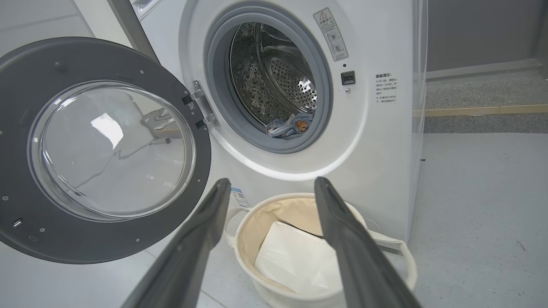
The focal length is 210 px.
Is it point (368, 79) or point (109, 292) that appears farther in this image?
point (109, 292)

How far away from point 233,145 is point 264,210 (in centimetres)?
22.3

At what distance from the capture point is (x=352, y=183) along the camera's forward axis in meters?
0.475

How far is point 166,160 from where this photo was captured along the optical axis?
1.718ft

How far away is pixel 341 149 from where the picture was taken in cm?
45.9

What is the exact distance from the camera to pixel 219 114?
0.615m

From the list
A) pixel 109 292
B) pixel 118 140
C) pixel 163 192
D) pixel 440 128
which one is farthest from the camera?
pixel 440 128

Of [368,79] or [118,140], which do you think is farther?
[118,140]

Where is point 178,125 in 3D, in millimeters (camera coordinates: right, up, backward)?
(-237, 71, -532)

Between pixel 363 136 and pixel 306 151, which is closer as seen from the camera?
pixel 363 136

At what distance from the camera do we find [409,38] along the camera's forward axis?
280 mm

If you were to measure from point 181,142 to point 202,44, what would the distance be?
0.246m

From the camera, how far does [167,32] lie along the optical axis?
0.509 meters

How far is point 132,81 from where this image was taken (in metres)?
0.455

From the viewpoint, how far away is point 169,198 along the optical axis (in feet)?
1.725

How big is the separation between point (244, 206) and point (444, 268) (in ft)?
2.107

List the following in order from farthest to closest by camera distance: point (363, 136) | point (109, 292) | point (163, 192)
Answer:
point (109, 292) → point (163, 192) → point (363, 136)

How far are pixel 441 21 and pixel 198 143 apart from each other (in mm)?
1150

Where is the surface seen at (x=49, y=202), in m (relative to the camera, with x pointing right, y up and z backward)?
(-0.420, -0.094, -0.377)

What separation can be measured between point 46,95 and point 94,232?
0.926 feet

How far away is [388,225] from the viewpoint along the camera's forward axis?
1.607 ft

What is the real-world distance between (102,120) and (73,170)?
11.4 centimetres

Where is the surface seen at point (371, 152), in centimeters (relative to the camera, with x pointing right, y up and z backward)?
(19.3, 0.0, -40.6)
